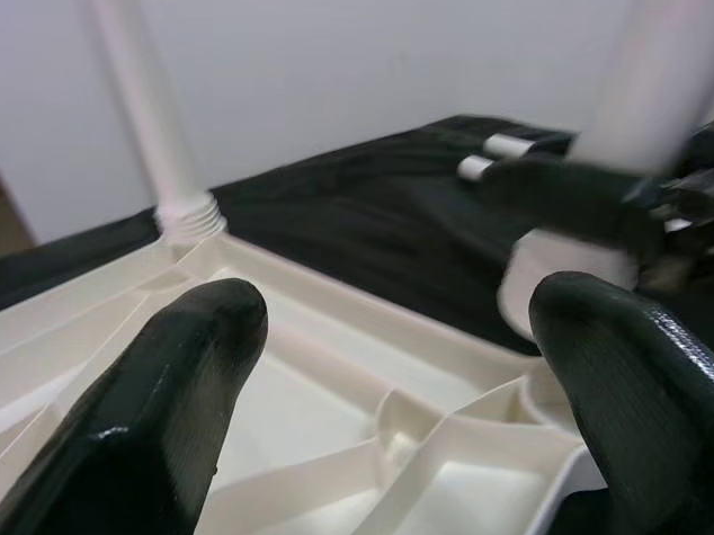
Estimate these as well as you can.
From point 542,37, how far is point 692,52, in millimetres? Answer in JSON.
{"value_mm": 788}

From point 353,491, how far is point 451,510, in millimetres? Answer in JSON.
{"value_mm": 47}

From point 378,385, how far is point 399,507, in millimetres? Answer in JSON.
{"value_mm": 70}

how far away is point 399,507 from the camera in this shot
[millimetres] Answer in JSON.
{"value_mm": 207}

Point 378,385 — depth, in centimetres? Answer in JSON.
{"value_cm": 26.3}

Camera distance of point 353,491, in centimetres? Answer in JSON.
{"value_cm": 22.0}

